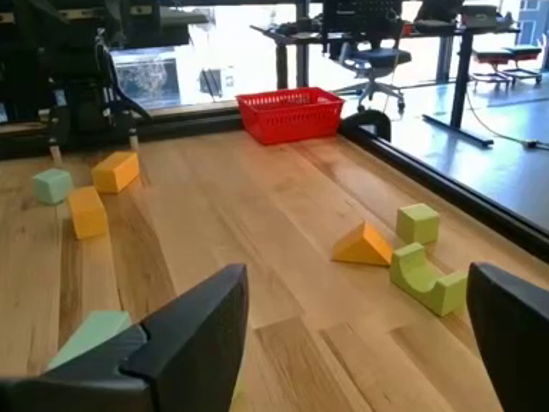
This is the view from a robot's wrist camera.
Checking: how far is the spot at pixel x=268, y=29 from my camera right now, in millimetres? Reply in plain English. The spot at pixel x=268, y=29 lies at roughly 2773 mm from the camera.
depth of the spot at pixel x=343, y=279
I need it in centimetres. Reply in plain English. Looking through the camera, the spot at pixel x=343, y=279 is about 40.6 cm away.
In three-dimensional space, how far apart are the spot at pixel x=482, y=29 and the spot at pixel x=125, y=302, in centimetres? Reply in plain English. In the real scene, the spot at pixel x=482, y=29 and the spot at pixel x=125, y=302 are separated by 305.9 cm, point to point.
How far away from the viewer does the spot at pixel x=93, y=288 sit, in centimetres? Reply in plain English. The distance between the lens and the spot at pixel x=93, y=288 is 40.7 cm.
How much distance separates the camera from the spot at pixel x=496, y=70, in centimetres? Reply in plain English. In camera coordinates, the spot at pixel x=496, y=70 has a depth of 473.7 cm.
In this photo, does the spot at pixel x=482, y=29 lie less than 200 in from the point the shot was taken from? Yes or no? yes
